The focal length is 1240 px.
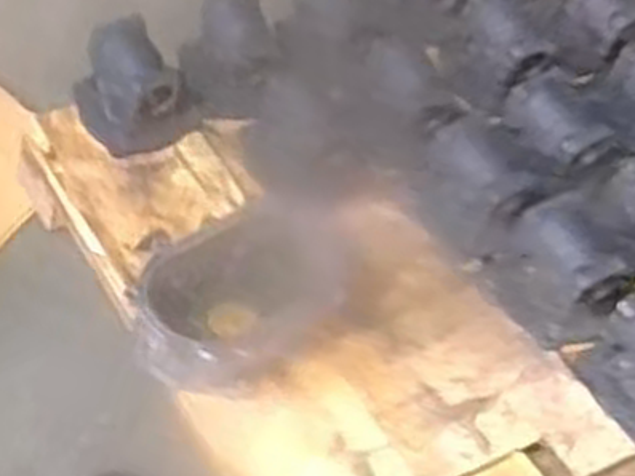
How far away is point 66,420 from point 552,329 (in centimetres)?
63.9

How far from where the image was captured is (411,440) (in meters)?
1.59

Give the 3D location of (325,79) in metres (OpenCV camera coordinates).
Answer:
(0.007, -0.213, 1.700)

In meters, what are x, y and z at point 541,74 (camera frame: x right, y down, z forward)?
(0.291, -0.219, 1.751)

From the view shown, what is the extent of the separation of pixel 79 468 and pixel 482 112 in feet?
2.38

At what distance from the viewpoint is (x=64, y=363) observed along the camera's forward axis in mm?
1564

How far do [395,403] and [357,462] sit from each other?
109 millimetres

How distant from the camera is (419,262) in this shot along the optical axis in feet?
5.40

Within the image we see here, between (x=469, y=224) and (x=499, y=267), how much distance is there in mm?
77

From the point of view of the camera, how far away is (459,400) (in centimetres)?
162.6

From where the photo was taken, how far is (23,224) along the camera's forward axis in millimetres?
1693

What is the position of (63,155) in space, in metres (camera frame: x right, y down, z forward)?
(-0.339, -0.111, 1.632)

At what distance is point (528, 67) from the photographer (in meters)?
1.76

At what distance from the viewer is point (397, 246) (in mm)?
1635

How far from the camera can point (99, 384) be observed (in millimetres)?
1551

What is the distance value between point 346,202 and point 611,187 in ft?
1.14

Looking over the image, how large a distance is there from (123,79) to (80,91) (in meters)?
0.08

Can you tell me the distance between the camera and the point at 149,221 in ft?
5.32
